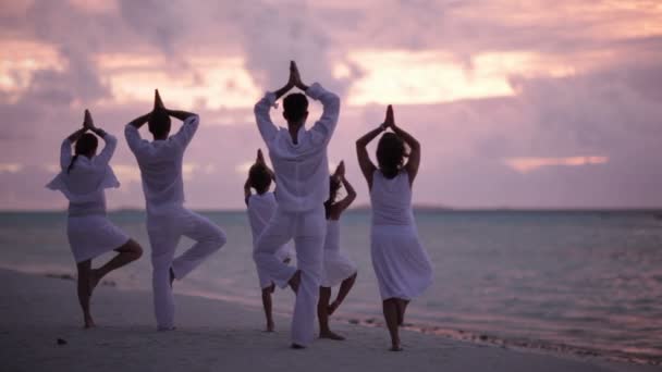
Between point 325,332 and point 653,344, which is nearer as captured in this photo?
point 325,332

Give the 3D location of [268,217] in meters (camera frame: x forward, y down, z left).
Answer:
(9.38, 0.39, 0.80)

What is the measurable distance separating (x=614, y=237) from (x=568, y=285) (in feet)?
145

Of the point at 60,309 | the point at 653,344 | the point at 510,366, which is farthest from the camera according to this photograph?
the point at 653,344

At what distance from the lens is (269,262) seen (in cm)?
802

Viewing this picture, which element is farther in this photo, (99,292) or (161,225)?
(99,292)

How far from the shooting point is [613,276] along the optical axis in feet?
93.3

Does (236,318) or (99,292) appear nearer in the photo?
(236,318)

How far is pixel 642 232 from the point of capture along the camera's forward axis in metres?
79.9

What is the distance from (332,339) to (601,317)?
10567 mm

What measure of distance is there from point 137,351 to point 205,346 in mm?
732

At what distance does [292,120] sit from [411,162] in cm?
135

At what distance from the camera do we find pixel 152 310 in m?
11.4

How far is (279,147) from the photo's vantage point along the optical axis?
7.81 meters

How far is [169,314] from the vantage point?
8.83 m

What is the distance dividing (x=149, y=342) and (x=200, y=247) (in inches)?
55.5

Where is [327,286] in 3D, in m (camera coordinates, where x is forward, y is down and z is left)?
(8.93, 1.22, 0.05)

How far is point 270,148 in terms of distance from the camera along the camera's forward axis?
7.87 m

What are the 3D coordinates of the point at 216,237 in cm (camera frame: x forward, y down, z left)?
(889, 62, 139)

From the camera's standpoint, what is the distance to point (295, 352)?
7.67 meters

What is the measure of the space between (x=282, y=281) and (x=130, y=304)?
5.07 meters

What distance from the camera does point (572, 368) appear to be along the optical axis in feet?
25.8

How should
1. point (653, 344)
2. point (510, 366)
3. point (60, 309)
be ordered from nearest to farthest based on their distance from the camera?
point (510, 366) < point (60, 309) < point (653, 344)
